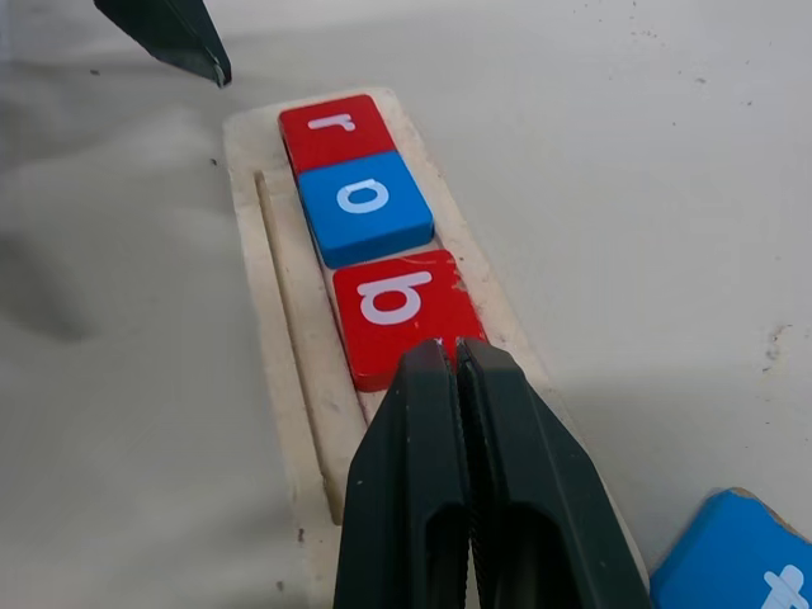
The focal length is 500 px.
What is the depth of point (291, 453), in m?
0.11
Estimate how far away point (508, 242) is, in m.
0.14
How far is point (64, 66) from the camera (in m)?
0.20
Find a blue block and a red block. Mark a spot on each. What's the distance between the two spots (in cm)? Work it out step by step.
Blue block: pixel (368, 209), depth ≈ 13.5 cm
Red block: pixel (404, 301), depth ≈ 11.7 cm
Offset in the image plane ≈ 2.6 cm
Depth offset = 13.5 - 11.7 = 1.8 cm
Distance = sqrt(offset in the image plane^2 + depth offset^2) = sqrt(2.6^2 + 1.8^2) = 3.2 cm
